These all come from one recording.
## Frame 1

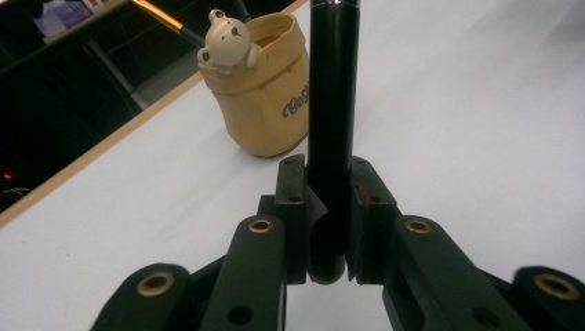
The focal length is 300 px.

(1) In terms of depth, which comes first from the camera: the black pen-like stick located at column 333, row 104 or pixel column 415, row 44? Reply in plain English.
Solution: It looks like the black pen-like stick located at column 333, row 104 is nearer.
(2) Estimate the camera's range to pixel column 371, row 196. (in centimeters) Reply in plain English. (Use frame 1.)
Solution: I'd say 7.8 cm.
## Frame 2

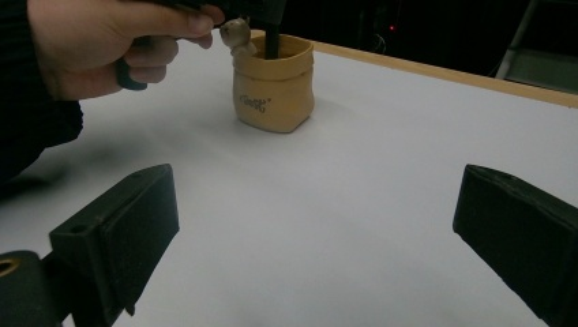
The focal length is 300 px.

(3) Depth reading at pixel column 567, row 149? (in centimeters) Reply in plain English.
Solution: I'd estimate 26.1 cm.
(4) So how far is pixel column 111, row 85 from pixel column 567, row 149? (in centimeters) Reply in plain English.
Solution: Straight line: 39.9 cm.
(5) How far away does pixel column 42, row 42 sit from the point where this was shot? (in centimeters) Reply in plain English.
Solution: It's about 19.4 cm away.
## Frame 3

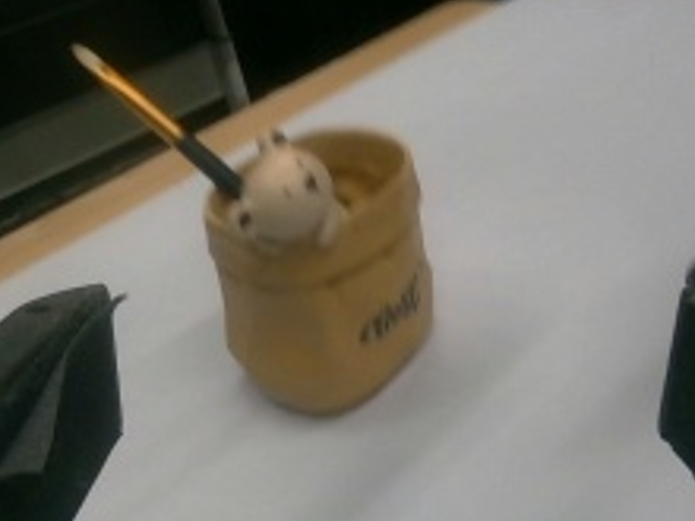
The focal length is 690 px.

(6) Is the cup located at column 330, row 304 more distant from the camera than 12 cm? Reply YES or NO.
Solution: YES
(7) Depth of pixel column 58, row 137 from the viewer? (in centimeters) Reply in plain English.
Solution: Estimated at 164.4 cm.
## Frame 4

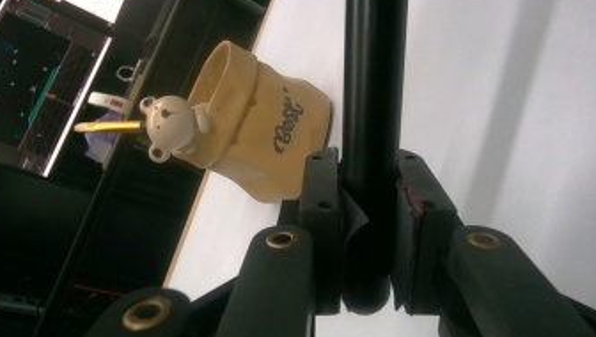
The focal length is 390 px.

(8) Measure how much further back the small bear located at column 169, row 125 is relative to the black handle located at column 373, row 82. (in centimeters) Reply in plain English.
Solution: The small bear located at column 169, row 125 sits 11.5 cm further back.
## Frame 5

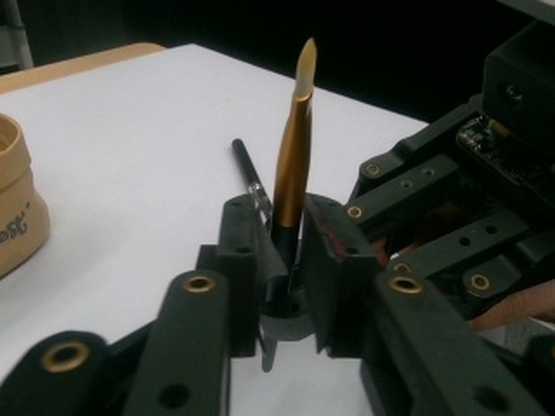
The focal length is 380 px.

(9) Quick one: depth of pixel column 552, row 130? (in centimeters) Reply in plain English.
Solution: Looks like 11.8 cm.
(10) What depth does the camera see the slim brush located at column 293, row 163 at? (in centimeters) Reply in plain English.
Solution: Maybe 9.7 cm.
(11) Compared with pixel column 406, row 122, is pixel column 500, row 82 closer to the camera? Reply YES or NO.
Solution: YES
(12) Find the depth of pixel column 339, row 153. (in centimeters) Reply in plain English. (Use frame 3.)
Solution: I'd say 27.1 cm.
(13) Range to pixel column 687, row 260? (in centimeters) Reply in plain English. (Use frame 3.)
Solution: The camera is 28.8 cm from pixel column 687, row 260.
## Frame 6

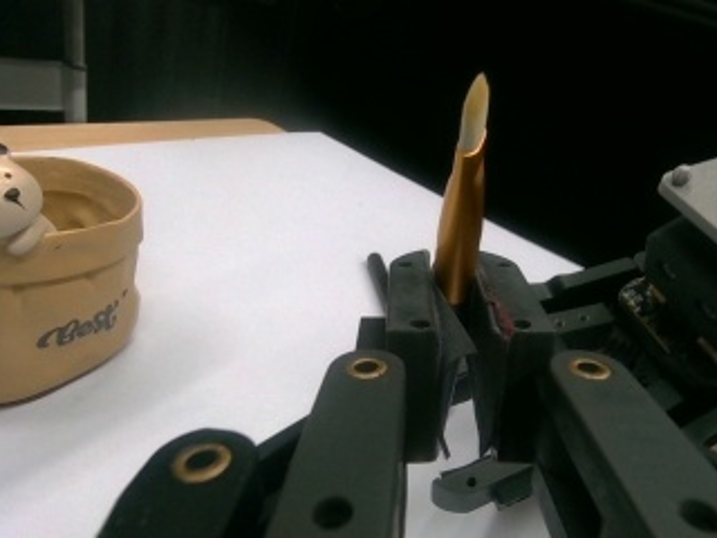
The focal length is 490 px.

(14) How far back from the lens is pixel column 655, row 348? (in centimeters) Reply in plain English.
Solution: Looks like 16.6 cm.
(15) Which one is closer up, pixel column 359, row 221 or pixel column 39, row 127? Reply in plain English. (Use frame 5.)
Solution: Pretty sure it's pixel column 359, row 221.
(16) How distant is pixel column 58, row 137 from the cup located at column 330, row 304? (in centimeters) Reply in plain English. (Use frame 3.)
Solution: Around 160.9 cm.
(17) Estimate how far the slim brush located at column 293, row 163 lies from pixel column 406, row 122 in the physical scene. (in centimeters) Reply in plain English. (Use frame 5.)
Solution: 42.5 cm or so.
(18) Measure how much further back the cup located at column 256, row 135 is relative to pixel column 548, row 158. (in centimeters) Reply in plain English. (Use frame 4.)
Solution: Something like 9.7 cm.
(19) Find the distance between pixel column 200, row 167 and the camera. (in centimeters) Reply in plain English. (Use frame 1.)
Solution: I'd estimate 26.2 cm.
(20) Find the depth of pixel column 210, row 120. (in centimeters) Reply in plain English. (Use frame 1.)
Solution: Somewhere near 31.7 cm.
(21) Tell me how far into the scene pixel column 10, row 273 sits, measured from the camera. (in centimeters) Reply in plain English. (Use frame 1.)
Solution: Estimated at 25.4 cm.
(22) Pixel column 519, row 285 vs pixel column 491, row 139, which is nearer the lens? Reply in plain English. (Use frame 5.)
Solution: Pixel column 519, row 285 sits closer.
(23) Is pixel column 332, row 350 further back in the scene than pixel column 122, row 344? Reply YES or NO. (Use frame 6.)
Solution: YES
